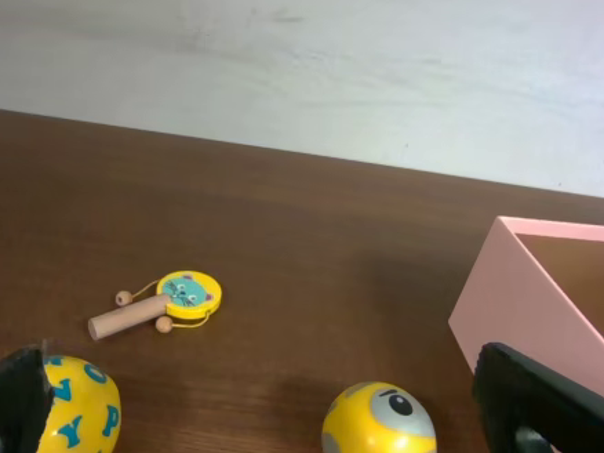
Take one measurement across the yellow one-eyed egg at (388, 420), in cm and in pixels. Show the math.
Actual span ≈ 5.3 cm
Endpoints: (324, 420), (430, 420)
Span in pixels = 430 - 324 = 106 px
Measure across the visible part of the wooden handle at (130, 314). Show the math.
Actual span ≈ 5.8 cm
Endpoints: (90, 330), (170, 300)
Span in pixels = √((170 - 90)² + (330 - 300)²) = 85 px
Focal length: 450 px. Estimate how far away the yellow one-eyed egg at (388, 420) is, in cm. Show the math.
Depth = focal length × actual span / span in pixels = 450 × 5.3 / 106 = 22.5 cm
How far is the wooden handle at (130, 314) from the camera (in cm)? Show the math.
Depth = focal length × actual span / span in pixels = 450 × 5.8 / 85 = 30.7 cm
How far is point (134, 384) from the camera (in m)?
0.281
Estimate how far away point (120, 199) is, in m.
0.466
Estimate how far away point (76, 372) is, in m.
0.225
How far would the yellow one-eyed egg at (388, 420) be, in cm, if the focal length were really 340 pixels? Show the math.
Depth = focal length × actual span / span in pixels = 340 × 5.3 / 106 = 17.0 cm
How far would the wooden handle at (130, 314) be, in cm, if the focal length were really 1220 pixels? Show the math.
Depth = focal length × actual span / span in pixels = 1220 × 5.8 / 85 = 83.2 cm
